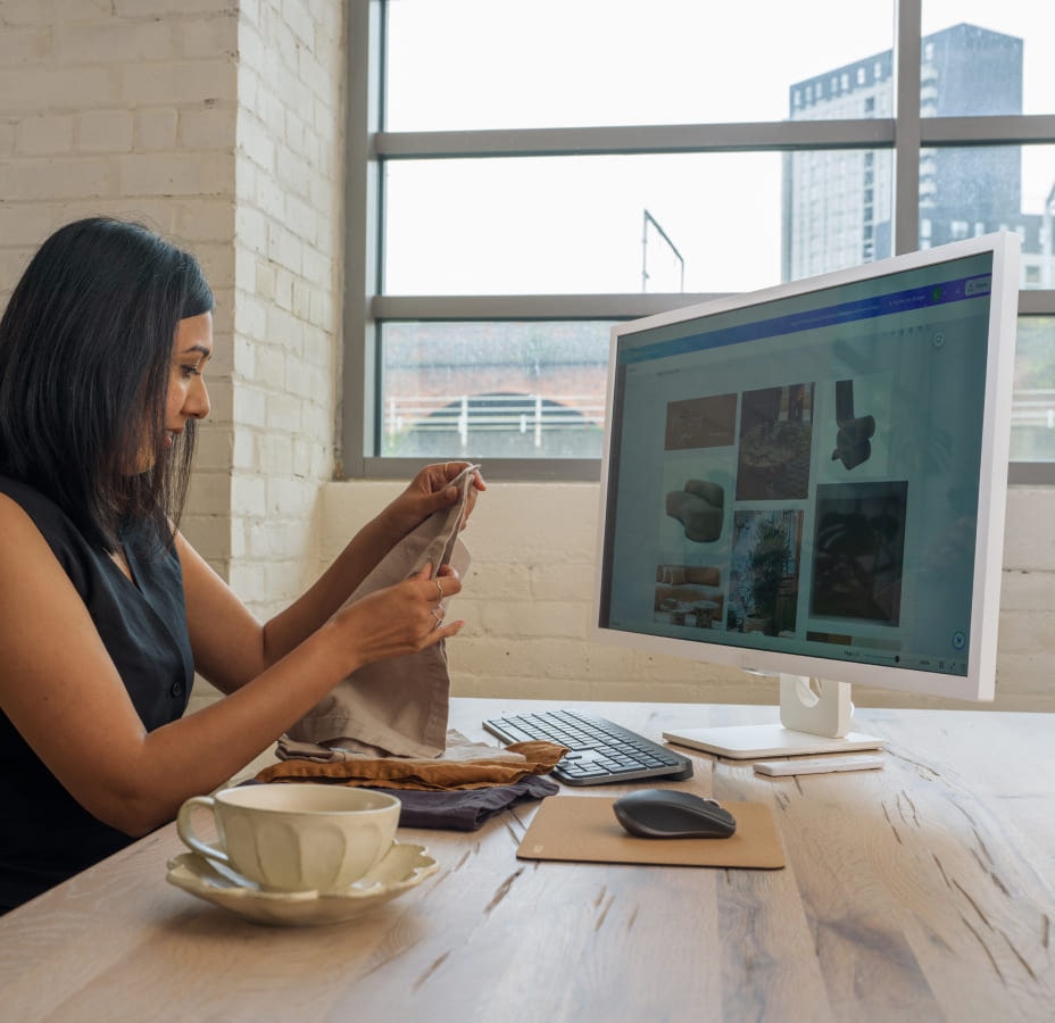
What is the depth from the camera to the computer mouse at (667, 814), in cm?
89.2
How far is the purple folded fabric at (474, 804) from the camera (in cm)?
96.8
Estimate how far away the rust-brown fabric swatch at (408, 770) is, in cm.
104.3
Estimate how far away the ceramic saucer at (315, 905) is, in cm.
67.2
